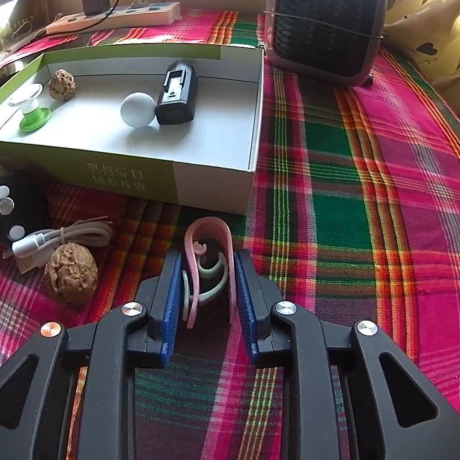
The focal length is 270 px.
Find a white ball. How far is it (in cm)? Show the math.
Pixel: (138, 109)
Edges: (120, 108), (154, 112)
Size in pixels = sqrt((154 - 120)^2 + (112 - 108)^2) = 34 px
Actual size ≈ 2.4 cm
Distance = focal length * actual size / size in pixels = 270 * 2.4 / 34 = 19.1 cm
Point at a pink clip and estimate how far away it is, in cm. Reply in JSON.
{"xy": [191, 253], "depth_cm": 11.4}
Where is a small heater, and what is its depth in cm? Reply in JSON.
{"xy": [328, 18], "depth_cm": 19.0}
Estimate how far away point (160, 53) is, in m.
0.223
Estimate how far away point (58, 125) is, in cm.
20.1
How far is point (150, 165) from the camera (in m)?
0.126
